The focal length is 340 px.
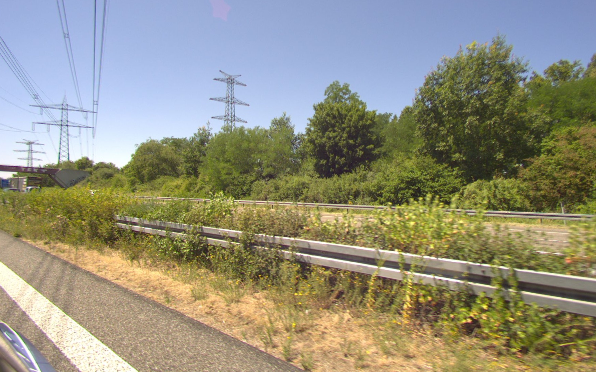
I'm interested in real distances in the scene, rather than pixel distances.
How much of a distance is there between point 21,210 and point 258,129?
3388 centimetres

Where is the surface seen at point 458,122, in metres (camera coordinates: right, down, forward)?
(13.62, -5.25, 28.83)

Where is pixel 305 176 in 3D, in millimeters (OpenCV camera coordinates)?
(766, -1006, 35730)

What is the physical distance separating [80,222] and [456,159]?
76.3ft

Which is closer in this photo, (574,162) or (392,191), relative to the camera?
(574,162)

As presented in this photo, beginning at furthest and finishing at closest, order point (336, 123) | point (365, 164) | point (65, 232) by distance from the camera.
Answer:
point (336, 123)
point (365, 164)
point (65, 232)

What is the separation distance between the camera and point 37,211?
1264cm

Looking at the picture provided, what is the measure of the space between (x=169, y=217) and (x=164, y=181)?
193 ft

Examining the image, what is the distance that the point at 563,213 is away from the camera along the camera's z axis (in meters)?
20.2

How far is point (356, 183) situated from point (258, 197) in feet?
39.3

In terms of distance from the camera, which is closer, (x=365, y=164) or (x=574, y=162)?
(x=574, y=162)

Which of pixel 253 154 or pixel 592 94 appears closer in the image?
pixel 592 94

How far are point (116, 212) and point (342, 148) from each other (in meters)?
25.3

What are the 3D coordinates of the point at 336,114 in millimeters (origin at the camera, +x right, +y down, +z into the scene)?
(3731, -6654, 32502)

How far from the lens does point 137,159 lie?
2529 inches

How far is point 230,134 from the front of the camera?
145ft

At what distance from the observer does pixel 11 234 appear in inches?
433

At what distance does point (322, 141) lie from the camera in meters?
32.4

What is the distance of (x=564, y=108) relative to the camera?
2693 cm

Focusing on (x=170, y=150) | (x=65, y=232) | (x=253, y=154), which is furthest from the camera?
(x=170, y=150)

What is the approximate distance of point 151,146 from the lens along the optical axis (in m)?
64.7

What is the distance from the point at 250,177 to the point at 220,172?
12.8 feet

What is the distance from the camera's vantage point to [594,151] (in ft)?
69.5
